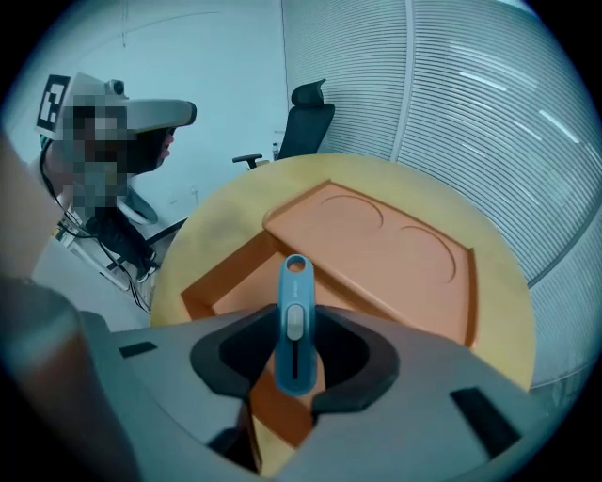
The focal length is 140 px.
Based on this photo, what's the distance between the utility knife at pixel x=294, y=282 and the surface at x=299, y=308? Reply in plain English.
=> It's about 1.9 cm.
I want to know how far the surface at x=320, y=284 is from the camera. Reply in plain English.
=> Its depth is about 16.2 cm.
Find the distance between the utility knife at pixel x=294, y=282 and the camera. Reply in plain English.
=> Approximately 10.7 cm.
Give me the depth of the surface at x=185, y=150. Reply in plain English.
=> 101.1 cm or so.
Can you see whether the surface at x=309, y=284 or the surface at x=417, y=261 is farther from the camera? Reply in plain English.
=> Farther: the surface at x=417, y=261
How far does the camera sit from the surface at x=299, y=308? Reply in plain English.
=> 9.7 cm, roughly.
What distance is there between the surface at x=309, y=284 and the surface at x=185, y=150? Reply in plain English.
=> Estimated: 168.2 cm.
